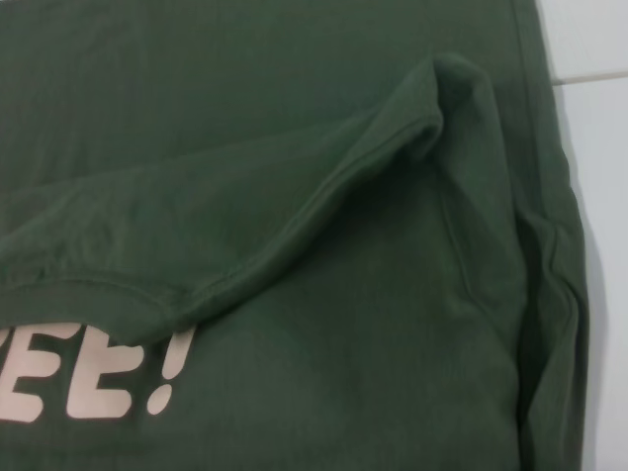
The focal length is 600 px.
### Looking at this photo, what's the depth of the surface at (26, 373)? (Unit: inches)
The camera is 11.3in from the surface at (26, 373).

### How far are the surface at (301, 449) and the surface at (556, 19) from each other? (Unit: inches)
Just about 9.5in.

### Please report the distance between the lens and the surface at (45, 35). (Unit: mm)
I'd estimate 441mm.

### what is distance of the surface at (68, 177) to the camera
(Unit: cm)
It's roughly 35.3cm from the lens.

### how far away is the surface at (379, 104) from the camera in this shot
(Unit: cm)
It's about 30.7cm away.

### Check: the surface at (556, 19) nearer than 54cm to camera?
Yes.

